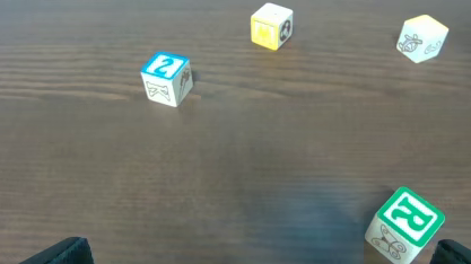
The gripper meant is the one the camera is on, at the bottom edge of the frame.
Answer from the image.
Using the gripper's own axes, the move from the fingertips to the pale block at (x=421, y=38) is 14.8 centimetres to the right, 0.0 centimetres up and 26.3 centimetres forward.
